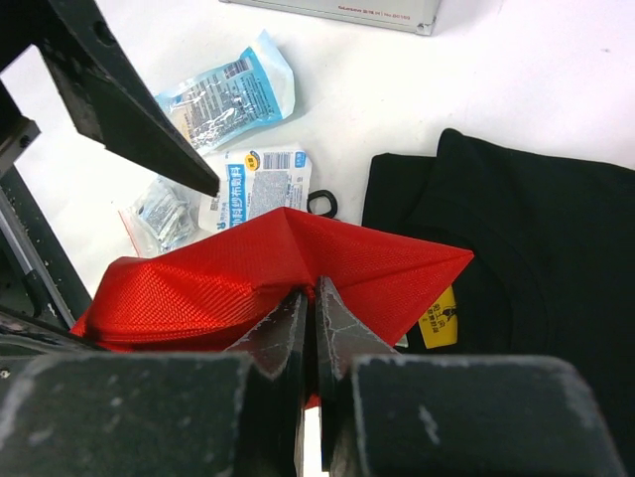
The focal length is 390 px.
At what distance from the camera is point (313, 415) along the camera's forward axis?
0.083 metres

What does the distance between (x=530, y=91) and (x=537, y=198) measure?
0.114 metres

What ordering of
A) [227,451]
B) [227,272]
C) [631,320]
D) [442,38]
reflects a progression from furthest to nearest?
1. [442,38]
2. [631,320]
3. [227,272]
4. [227,451]

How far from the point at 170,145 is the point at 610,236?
32.4cm

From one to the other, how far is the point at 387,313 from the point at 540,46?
0.352 meters

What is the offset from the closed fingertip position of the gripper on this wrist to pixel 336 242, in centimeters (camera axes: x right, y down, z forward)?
(0.9, -1.6, 0.3)

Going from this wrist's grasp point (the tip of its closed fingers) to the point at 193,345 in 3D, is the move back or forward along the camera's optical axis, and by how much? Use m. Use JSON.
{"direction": "back", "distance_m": 0.025}

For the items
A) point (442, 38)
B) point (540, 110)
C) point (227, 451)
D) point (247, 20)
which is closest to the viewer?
point (227, 451)

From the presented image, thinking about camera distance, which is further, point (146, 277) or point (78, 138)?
point (78, 138)

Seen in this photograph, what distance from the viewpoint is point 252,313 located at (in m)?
0.121

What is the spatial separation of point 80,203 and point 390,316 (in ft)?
1.372

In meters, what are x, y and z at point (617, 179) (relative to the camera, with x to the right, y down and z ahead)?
(0.239, -0.048, 0.305)

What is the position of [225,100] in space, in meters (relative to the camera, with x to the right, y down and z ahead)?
(-0.096, -0.145, 0.405)

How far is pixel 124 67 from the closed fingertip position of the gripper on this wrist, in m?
0.115

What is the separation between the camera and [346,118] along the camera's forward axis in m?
0.390

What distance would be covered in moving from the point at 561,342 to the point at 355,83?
297 millimetres

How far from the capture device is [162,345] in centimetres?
12.5

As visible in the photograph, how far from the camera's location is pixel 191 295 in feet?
0.404

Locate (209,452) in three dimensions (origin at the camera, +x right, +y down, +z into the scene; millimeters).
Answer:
(-8, 16, 29)

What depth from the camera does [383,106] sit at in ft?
1.263

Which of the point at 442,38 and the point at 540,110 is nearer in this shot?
the point at 540,110

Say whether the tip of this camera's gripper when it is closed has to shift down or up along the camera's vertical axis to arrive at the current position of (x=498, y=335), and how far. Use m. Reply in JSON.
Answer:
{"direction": "down", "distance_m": 0.056}

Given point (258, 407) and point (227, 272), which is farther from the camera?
point (227, 272)

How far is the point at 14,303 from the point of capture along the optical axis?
1.387 ft

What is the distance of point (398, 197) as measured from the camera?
34.5cm

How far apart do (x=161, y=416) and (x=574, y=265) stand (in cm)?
34.4

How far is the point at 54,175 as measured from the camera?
0.452 m
